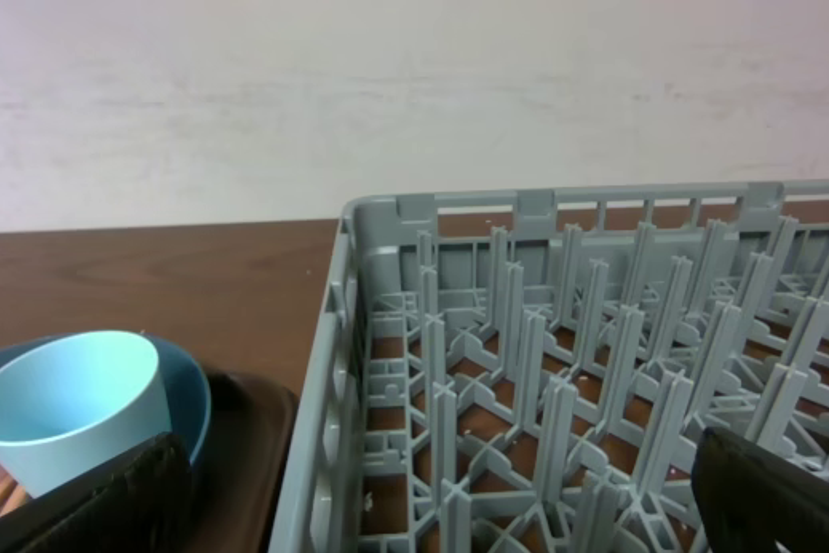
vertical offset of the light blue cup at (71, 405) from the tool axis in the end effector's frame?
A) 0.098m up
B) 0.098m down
B) 0.098m down

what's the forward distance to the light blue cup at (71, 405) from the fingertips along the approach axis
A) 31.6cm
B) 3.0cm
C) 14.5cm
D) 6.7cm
C) 14.5cm

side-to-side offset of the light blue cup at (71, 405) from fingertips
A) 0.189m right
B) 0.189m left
B) 0.189m left

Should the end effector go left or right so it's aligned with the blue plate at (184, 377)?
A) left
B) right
A) left

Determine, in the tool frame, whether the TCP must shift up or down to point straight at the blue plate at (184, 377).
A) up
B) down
B) down

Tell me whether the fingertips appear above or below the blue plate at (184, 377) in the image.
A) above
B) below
B) below

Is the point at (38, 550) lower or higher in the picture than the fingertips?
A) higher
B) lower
B) lower

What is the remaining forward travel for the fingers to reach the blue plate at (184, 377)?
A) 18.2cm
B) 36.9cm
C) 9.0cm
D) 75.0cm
A) 18.2cm

